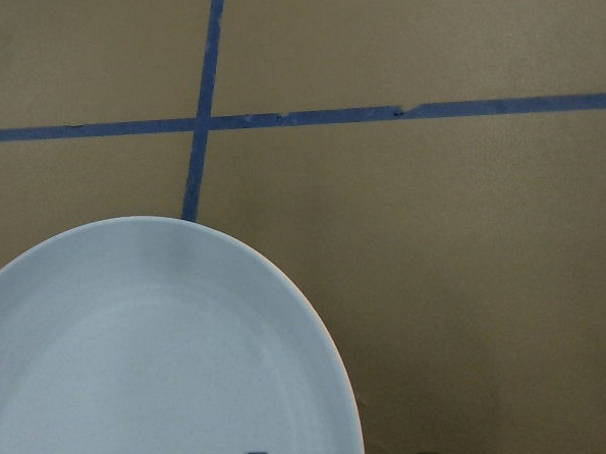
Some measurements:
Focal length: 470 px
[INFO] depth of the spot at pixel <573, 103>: 26 cm
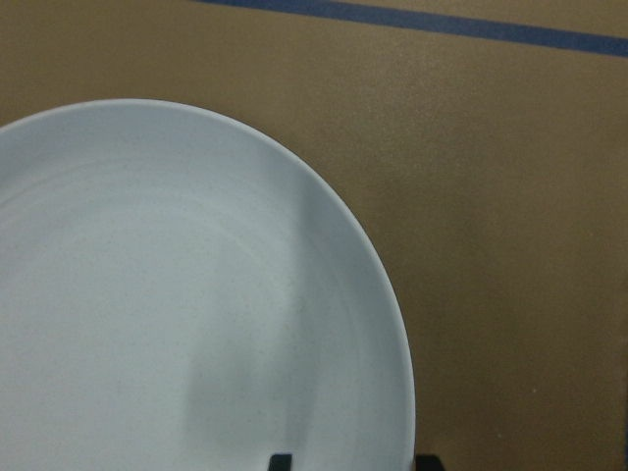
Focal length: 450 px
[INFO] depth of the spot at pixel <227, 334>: 18 cm
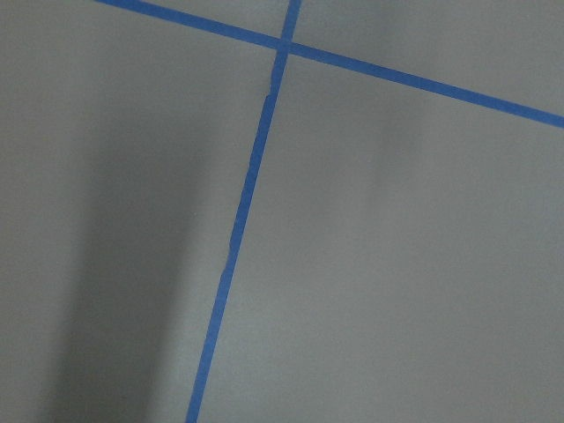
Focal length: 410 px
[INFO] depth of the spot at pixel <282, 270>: 36 cm
